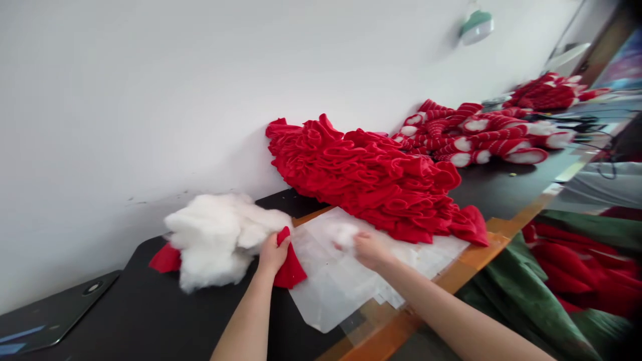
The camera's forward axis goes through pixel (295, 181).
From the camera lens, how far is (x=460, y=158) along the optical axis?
616 mm

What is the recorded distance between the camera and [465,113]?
73.5 centimetres

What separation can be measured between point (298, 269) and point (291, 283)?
0.034 meters

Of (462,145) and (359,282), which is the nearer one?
(359,282)

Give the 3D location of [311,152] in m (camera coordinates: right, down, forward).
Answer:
(0.040, -0.098, 0.399)

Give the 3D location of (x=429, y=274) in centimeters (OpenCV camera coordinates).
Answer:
(25.1, 23.2, 29.5)

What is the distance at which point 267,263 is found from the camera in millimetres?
317

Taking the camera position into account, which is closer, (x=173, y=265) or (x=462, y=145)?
(x=173, y=265)

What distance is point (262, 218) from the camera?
0.418 metres

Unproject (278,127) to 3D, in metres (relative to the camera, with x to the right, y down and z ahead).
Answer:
(-0.055, -0.246, 0.541)

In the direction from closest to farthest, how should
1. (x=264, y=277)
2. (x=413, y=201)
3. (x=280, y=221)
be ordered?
(x=264, y=277) < (x=413, y=201) < (x=280, y=221)

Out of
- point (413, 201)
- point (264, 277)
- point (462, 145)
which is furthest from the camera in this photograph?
point (462, 145)

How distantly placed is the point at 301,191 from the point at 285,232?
25.9 centimetres

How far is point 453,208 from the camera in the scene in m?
0.356

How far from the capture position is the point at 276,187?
0.682 metres

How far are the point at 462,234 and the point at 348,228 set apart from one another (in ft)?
0.834

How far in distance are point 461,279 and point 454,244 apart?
3.51 inches

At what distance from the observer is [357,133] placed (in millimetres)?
417

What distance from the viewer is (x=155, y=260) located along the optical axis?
1.366 feet

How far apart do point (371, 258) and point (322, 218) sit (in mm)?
221

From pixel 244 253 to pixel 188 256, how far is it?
0.415 feet

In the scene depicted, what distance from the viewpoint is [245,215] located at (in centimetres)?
40.4

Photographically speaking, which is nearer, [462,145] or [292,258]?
[292,258]
